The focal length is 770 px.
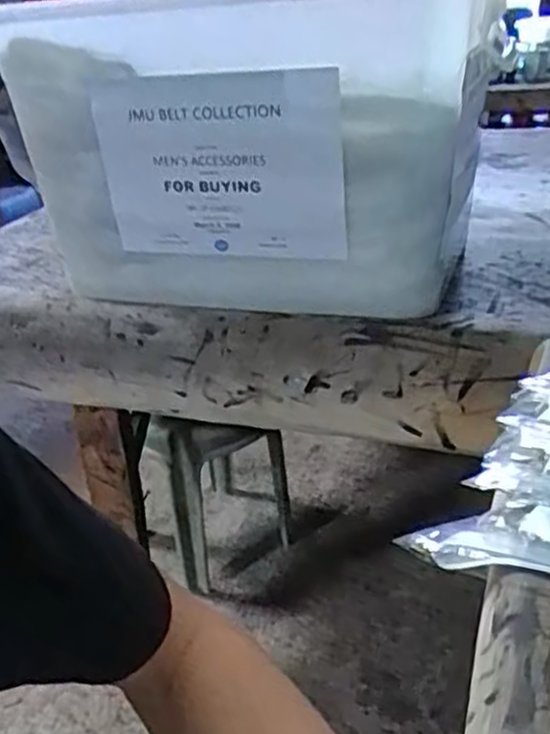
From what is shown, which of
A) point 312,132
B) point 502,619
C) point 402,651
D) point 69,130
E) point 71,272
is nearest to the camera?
point 502,619

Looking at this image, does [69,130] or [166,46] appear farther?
[69,130]

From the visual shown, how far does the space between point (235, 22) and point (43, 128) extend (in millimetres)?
309

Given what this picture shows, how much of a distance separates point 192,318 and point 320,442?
3.855 ft

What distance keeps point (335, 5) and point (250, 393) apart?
0.44 metres

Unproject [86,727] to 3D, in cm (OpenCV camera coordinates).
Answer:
(-33.8, 64.6, 134.0)

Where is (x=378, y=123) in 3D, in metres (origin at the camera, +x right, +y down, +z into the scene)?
(0.105, -0.246, 0.787)

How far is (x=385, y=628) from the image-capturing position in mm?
1508

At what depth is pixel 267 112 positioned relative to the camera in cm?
81.5

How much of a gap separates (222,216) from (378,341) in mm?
233

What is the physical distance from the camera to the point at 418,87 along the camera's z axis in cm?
76.5

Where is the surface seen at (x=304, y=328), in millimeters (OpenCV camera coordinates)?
(34, -45, 910)

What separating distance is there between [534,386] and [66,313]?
0.62 m

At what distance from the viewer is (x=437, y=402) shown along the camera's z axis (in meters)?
0.87

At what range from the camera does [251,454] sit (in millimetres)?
2015

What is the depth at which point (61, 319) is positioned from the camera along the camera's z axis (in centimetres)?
100.1

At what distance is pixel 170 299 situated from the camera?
982 mm

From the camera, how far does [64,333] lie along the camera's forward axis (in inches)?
39.45

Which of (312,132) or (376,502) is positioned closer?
(312,132)

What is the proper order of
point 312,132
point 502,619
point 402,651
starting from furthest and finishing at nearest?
point 402,651
point 312,132
point 502,619

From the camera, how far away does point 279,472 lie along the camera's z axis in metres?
1.69

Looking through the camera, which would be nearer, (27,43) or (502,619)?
(502,619)

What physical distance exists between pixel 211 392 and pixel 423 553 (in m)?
0.45
